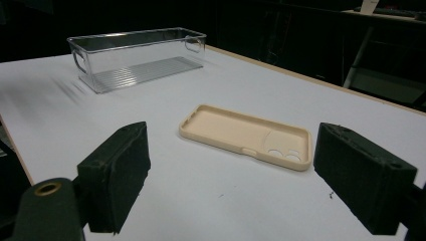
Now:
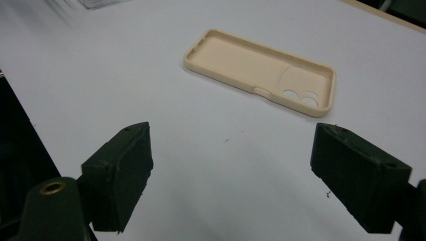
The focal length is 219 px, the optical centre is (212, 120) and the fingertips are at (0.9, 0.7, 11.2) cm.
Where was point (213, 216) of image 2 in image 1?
out of view
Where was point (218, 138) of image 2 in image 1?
[213, 193]
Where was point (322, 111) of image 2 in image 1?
[304, 164]
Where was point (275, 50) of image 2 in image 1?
[257, 118]
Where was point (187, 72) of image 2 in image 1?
[182, 139]
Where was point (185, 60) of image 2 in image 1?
[180, 129]
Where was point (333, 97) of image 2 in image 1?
[311, 152]
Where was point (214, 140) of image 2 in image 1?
[209, 195]
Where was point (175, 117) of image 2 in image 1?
[172, 178]
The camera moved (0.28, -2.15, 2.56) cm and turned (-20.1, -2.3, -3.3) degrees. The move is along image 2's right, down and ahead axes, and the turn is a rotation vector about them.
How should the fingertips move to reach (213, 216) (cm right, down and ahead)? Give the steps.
Match in image 1: out of view, so can't triangulate
Depth by eye: about 15.5 cm
Right of the camera = (x - centre x) * depth / focal length = (213 - 212) * 15.5 / 219 = 0.1 cm
Down from the camera = (y - centre y) * depth / focal length = (216 - 120) * 15.5 / 219 = 6.8 cm
From the fingertips = (right, down, depth) - fingertips = (0.1, 6.8, 15.5) - (0.9, 0.7, 11.2) = (-0.8, 6.1, 4.3) cm
Would closing now pinch that exact spot? no
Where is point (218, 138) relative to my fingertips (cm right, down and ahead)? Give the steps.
Match in image 1: (213, 193)
Lens distortion: small
Without the rotation = (213, 193) rotated by (20.1, 2.3, 3.3) degrees = (220, 114)
Disparity in y = 114 - 138 = -24 px
Pixels from centre = 114 - 120 = -6 px
Depth = (focal length * move down - pixels from centre * move ahead) / disparity = (219 * (-2.15) - (-6) * 2.56) / (-24) = (-470.85 - (-15.36)) / (-24) = -455.49 / (-24) = 19.0 cm
Right of the camera = (x - centre x) * depth / focal length = (218 - 212) * 19.0 / 219 = 0.5 cm
Down from the camera = (y - centre y) * depth / focal length = (138 - 120) * 19.0 / 219 = 1.6 cm
From the fingertips = (right, down, depth) - fingertips = (0.5, 1.6, 19.0) - (0.9, 0.7, 11.2) = (-0.4, 0.9, 7.8) cm
Would closing now pinch that exact spot? no
